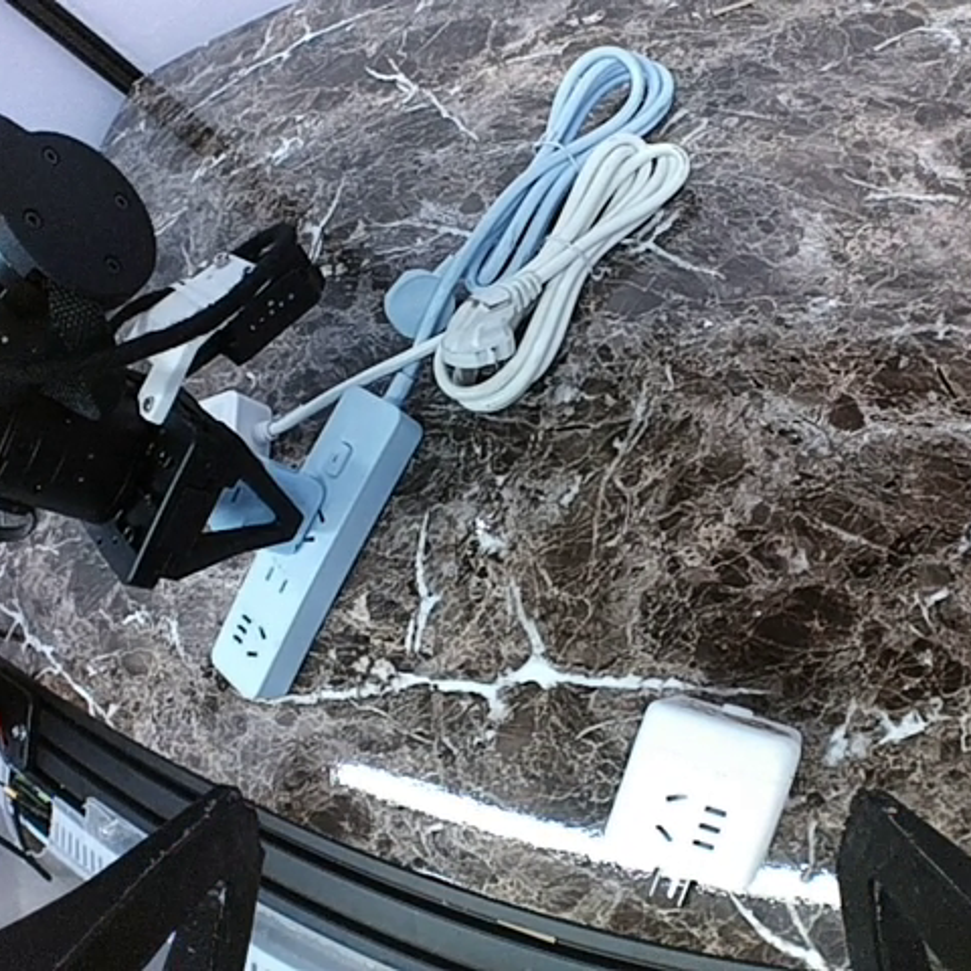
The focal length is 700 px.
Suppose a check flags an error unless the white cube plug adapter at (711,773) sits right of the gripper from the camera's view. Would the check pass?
Yes.

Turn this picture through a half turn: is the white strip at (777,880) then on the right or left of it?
Left.

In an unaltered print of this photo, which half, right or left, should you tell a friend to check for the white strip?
Right.

